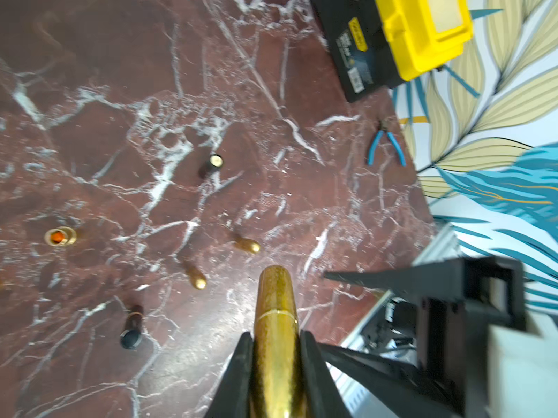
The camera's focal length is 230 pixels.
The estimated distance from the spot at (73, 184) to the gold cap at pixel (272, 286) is 31 cm.
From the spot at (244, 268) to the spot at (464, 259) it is 30 cm.
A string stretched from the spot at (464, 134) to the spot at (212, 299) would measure 64 cm.
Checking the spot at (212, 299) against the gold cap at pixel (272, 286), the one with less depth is the gold cap at pixel (272, 286).
